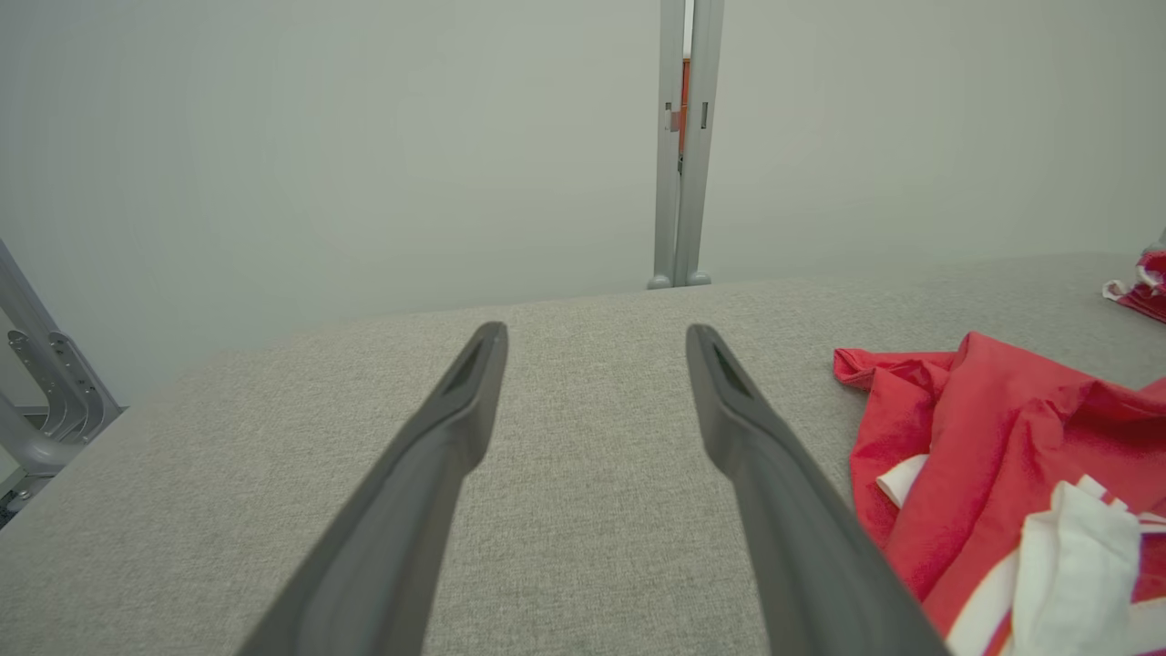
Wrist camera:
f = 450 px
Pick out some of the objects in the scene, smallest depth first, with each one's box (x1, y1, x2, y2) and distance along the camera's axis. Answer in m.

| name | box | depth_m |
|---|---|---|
| red and white cloth | [834, 333, 1166, 656] | 0.172 |
| dark red fabric item | [834, 333, 1166, 635] | 0.202 |

